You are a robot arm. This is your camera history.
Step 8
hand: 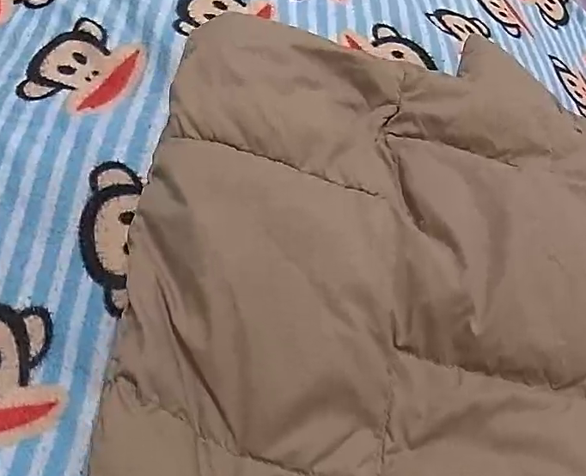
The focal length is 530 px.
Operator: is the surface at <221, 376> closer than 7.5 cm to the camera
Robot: No.
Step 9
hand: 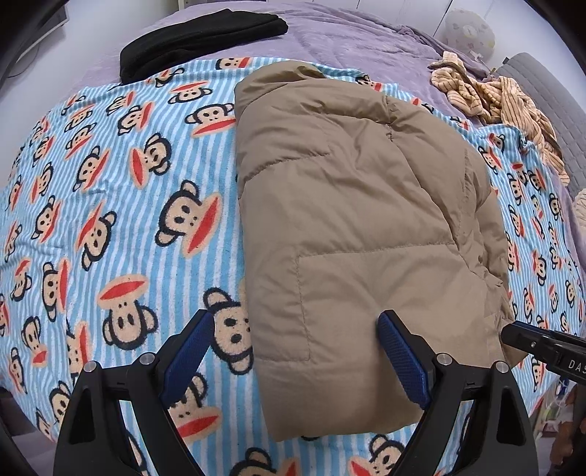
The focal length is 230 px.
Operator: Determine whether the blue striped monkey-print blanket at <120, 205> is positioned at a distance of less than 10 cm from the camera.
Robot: No.
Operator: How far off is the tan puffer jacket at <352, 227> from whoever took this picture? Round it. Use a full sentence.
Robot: The camera is separated from the tan puffer jacket at <352, 227> by 13 cm.
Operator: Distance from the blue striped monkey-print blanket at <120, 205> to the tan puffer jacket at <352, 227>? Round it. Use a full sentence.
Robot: From the tan puffer jacket at <352, 227> to the blue striped monkey-print blanket at <120, 205> it is 26 cm.
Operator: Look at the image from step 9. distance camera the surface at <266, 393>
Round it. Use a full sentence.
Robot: From the lens, the surface at <266, 393> is about 12 cm away.
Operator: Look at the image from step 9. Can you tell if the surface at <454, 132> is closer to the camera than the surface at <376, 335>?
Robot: No.
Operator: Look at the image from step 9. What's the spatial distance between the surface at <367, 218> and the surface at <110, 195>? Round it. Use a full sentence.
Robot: Between the surface at <367, 218> and the surface at <110, 195>, the distance is 30 cm.
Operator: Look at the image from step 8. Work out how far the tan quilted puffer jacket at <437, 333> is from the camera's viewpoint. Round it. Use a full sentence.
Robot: The tan quilted puffer jacket at <437, 333> sits 20 cm from the camera.
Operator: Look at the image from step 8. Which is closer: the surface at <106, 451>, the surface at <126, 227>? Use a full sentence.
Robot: Of the surface at <106, 451> and the surface at <126, 227>, the lower depth value goes to the surface at <106, 451>.
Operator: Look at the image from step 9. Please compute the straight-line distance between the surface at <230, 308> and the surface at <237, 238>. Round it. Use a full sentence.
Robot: In the real scene, the surface at <230, 308> and the surface at <237, 238> are separated by 7 cm, point to point.
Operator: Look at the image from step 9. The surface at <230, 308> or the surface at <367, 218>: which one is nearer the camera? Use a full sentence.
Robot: Weighing the surface at <230, 308> against the surface at <367, 218> for camera distance, the nearer is the surface at <367, 218>.
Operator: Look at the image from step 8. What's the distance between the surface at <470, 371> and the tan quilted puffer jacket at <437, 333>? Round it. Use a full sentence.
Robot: The surface at <470, 371> and the tan quilted puffer jacket at <437, 333> are 2 cm apart.
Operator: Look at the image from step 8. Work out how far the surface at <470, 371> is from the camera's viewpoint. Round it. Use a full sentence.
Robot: From where the picture was taken, the surface at <470, 371> is about 20 cm away.
